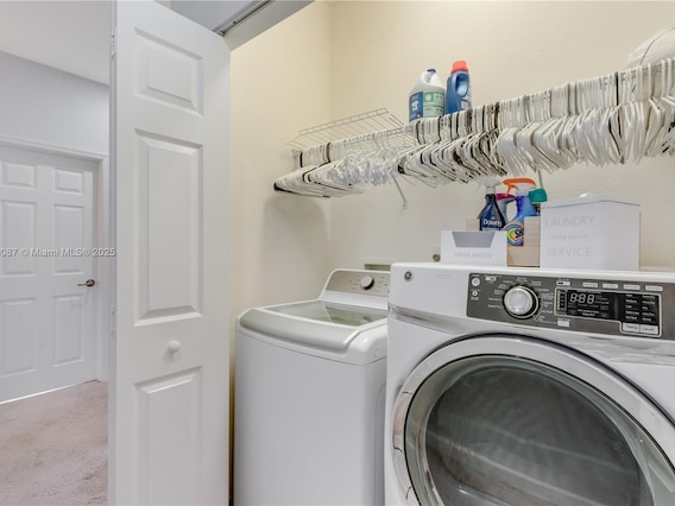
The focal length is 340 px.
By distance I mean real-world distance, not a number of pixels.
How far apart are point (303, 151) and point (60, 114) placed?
231 centimetres

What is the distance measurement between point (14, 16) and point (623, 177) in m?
3.30

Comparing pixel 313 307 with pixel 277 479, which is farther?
pixel 313 307

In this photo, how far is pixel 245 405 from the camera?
137 cm

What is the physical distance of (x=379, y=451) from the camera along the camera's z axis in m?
1.04

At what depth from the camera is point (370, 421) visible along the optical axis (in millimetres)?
1014

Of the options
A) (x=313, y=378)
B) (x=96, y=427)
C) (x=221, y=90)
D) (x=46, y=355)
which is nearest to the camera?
(x=313, y=378)

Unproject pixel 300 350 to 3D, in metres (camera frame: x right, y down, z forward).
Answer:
(-0.13, 0.33, 1.15)

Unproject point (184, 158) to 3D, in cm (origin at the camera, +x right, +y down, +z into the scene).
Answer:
(-54, -34, 122)

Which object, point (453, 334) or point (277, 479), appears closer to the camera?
point (453, 334)

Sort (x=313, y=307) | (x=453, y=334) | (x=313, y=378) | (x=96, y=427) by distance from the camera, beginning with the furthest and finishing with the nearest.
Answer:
(x=96, y=427) → (x=313, y=307) → (x=313, y=378) → (x=453, y=334)

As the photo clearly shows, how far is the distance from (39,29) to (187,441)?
2.65 m

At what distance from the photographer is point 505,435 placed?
0.86 meters

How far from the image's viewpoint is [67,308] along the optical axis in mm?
2910

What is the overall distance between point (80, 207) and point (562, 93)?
11.3ft

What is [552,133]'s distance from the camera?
92 cm

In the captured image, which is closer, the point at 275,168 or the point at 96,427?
the point at 275,168

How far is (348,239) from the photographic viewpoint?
1955 millimetres

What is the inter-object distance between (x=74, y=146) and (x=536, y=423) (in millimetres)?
3529

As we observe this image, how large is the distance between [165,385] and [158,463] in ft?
0.86

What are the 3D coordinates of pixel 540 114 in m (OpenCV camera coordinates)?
(0.60, -0.41, 1.00)

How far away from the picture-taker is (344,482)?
1041 mm

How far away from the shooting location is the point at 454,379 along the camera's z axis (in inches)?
33.7
